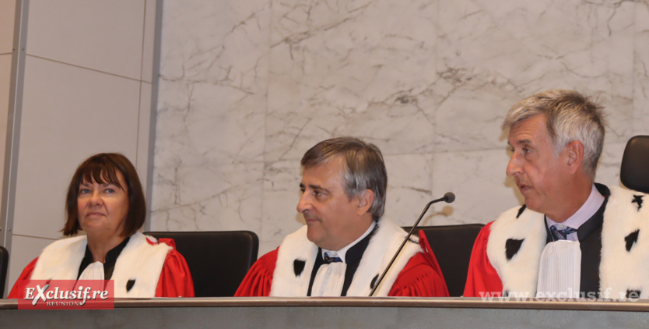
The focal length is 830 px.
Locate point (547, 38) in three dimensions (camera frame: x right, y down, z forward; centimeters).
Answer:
(113, -64, 422)

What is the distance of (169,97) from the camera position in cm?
554

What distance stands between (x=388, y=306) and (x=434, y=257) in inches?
63.0

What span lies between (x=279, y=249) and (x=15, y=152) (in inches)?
79.9

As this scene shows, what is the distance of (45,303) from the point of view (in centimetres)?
205

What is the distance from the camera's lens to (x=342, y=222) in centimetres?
334

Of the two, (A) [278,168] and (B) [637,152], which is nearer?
(B) [637,152]

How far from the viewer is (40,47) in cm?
495

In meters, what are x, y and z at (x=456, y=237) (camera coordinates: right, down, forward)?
(0.53, 0.29, 3.33)

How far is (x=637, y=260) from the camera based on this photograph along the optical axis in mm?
2727

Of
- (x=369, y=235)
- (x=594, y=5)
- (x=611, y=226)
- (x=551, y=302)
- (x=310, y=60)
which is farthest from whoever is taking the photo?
(x=310, y=60)

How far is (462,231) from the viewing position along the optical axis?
10.9 feet

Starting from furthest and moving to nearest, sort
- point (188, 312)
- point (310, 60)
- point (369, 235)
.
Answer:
point (310, 60)
point (369, 235)
point (188, 312)

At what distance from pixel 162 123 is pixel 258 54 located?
2.77 ft

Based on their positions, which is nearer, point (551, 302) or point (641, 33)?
point (551, 302)

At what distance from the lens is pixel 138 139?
5.46 metres

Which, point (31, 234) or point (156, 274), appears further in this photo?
point (31, 234)

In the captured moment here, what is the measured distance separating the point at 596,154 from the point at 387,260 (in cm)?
87

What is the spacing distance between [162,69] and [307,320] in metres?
4.13

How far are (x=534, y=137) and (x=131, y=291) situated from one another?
72.5 inches

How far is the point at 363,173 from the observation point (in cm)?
338

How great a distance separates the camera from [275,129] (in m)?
5.11

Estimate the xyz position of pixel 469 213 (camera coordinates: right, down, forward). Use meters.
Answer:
(0.76, 0.25, 4.35)
